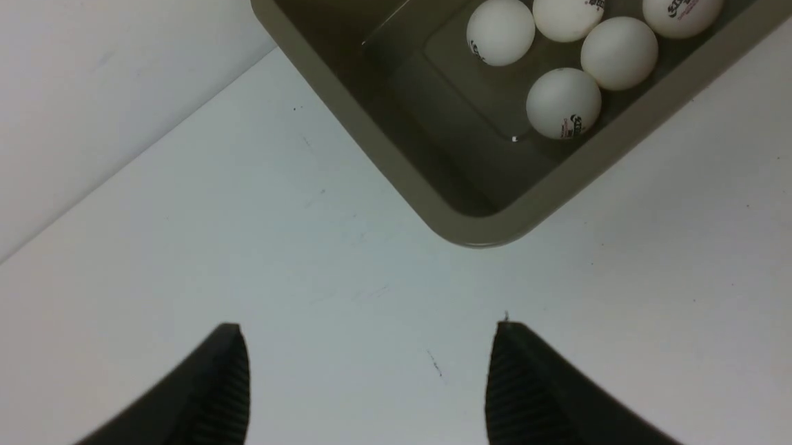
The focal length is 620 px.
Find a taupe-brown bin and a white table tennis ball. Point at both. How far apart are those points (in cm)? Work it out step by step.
Taupe-brown bin: pixel (364, 16), depth ~ 41.0 cm
White table tennis ball: pixel (502, 23), depth ~ 35.7 cm
Difference across the image ~ 8.1 cm
Depth difference = 41.0 - 35.7 = 5.3 cm
Straight-line distance = sqrt(difference across the image**2 + depth difference**2) = sqrt(8.1**2 + 5.3**2) = 9.7 cm
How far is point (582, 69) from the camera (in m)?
0.370
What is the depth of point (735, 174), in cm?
33.5
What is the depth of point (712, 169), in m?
0.339
